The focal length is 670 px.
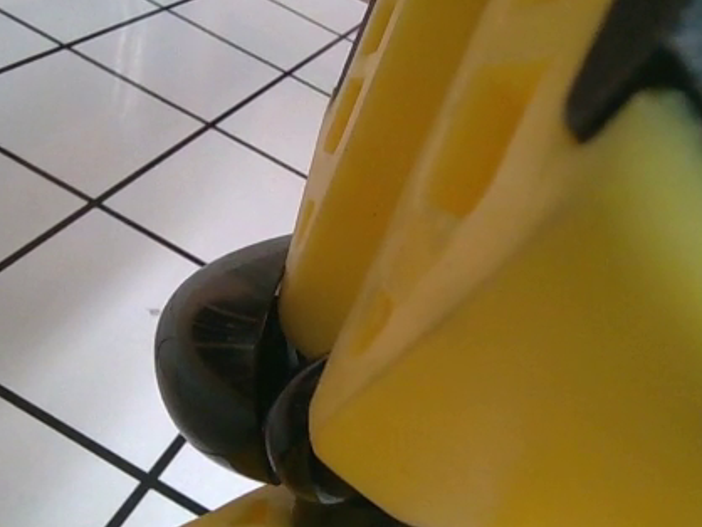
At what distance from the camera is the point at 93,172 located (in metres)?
0.32

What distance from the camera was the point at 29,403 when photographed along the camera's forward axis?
0.737 feet

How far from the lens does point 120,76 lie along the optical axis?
15.35 inches

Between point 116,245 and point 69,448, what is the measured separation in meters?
0.10

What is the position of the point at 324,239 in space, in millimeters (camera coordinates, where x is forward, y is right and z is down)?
(73, -3, -3)

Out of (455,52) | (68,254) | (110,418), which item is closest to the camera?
(455,52)

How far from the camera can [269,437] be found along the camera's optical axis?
0.07 meters

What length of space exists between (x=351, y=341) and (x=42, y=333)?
228mm

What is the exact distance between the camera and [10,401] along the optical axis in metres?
0.22

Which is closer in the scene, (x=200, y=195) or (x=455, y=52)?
(x=455, y=52)

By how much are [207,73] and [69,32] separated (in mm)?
84

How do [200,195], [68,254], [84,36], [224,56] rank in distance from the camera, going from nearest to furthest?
[68,254] < [200,195] < [84,36] < [224,56]

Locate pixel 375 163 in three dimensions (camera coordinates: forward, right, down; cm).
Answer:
(6.8, 0.3, -1.0)

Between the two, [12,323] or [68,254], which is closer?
[12,323]

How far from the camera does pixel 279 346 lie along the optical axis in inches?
2.93

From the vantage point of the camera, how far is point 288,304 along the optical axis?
77mm

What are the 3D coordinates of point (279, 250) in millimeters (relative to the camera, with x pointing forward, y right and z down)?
(92, -10, -2)

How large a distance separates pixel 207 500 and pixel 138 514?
0.074 feet

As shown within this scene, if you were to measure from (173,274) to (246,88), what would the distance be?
0.589 feet

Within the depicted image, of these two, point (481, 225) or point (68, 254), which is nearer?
point (481, 225)

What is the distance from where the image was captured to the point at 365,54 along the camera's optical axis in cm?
8.2

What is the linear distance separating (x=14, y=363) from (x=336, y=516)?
0.670 ft

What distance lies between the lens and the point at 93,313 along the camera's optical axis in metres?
0.26
